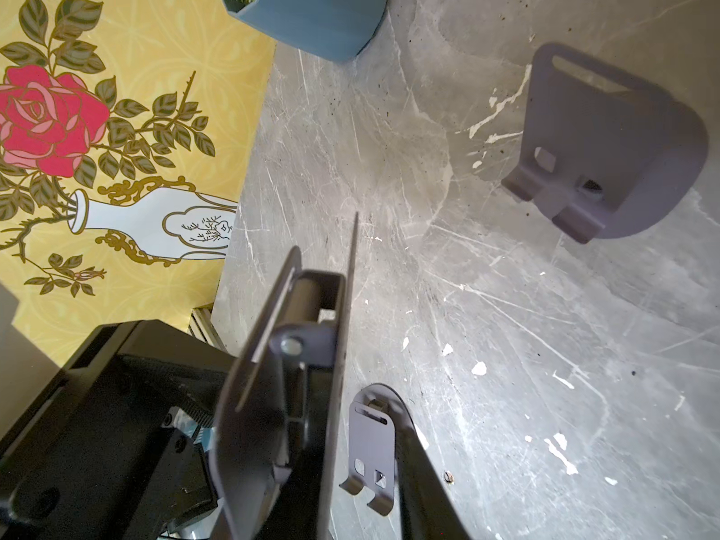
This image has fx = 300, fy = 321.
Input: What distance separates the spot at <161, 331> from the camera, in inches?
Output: 5.0 in
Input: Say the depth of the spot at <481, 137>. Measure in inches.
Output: 9.8 in
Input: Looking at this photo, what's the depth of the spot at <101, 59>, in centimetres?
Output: 40.1 cm
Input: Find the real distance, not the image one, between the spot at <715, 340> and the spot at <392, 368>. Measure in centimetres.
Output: 21.8 cm
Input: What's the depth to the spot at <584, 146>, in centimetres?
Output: 13.9 cm
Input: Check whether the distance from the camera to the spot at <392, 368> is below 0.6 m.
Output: yes
